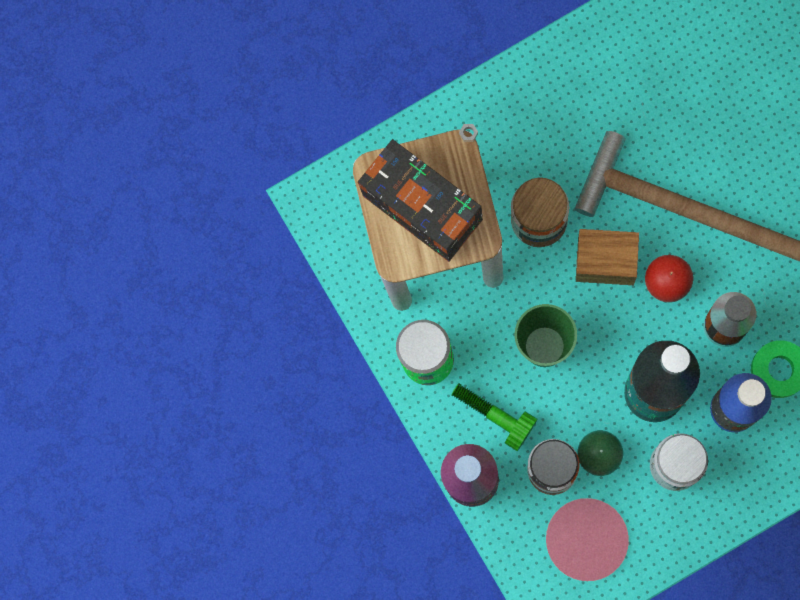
Q1. I want to know how far the jar near 678,462 is from the can near 425,352. Answer in m.
A1. 0.33

Q2. Compute the norm of the vector from the spot at 574,565 to the spot at 636,478. Answer in m.
A2. 0.13

Q3. Tell me how far into the scene the spot at 254,110 sits, measured from the camera. Answer in m.
A3. 3.06

Q4. What's the distance between the spot at 666,563 and the spot at 798,240, in m?
A4. 0.44

Q5. Not the pixel distance, the real one: how far is the spot at 53,582 from the spot at 254,110, in m?
A5. 0.89

Q6. Can you tell how far the can near 425,352 is from the camera, in m?
A6. 2.07

Q7. Estimate the distance between the camera and the jar near 678,462. Answer in m.
A7. 2.05

Q8. which of the spot at 53,582 and the spot at 636,478 does the camera see from farther away
A8. spot at 53,582

